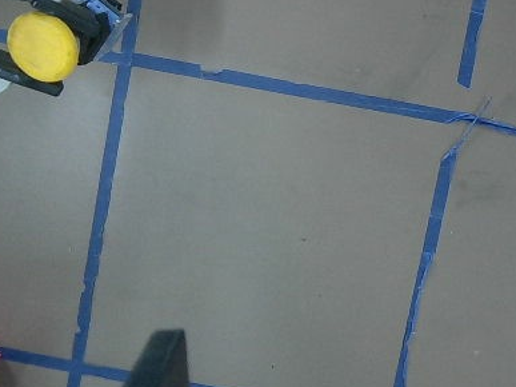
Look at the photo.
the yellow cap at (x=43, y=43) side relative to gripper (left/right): Left.
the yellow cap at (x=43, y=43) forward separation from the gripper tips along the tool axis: 0.174 meters.
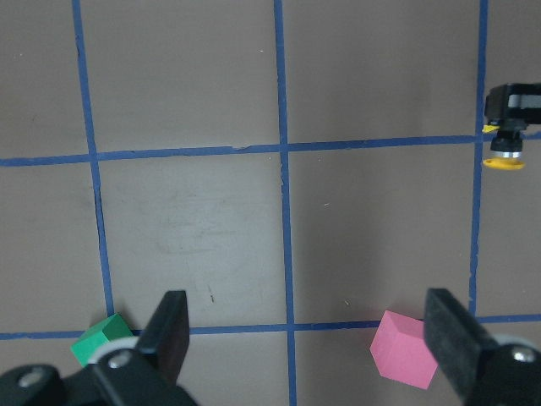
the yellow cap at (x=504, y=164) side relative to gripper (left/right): Right.
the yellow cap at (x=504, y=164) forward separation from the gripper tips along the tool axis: 0.214 meters.
